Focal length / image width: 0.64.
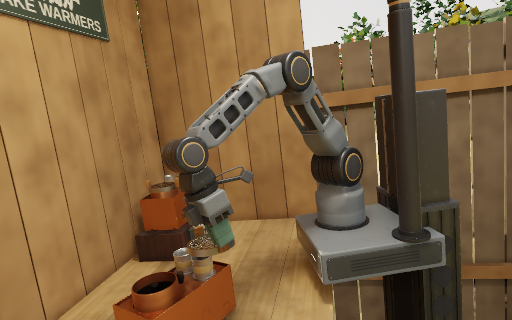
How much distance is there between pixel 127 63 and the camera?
1348 millimetres

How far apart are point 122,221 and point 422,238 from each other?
990 millimetres

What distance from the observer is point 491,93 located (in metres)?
1.566

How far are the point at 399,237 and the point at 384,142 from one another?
0.320 m

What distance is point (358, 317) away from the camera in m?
1.893

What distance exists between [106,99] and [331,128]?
81.5 centimetres

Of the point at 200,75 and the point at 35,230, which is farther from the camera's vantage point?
the point at 200,75

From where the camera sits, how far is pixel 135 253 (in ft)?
4.227

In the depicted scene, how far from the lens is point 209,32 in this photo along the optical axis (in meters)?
1.408

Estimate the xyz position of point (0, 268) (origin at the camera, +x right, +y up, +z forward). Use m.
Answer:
(-0.591, -0.251, 0.770)

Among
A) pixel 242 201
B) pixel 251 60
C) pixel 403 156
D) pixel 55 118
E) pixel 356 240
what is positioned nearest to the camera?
pixel 403 156

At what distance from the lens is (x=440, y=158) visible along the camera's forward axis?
868mm

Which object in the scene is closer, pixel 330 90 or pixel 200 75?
pixel 200 75

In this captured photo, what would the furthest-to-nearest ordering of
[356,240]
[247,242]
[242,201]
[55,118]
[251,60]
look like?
[242,201] > [251,60] > [247,242] > [55,118] > [356,240]

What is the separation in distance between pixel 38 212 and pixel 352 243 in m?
0.820

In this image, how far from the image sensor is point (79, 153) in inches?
41.12

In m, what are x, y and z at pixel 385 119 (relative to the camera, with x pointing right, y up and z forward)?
(0.388, 0.121, 0.997)

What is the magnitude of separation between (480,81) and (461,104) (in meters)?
0.124

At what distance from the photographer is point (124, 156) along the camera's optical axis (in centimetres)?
127.3

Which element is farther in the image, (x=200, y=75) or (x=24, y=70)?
(x=200, y=75)

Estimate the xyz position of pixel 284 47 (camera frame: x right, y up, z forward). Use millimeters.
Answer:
(116, 459, 1359)

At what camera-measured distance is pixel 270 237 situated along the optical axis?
126.5 centimetres

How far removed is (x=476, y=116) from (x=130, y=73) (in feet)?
5.229
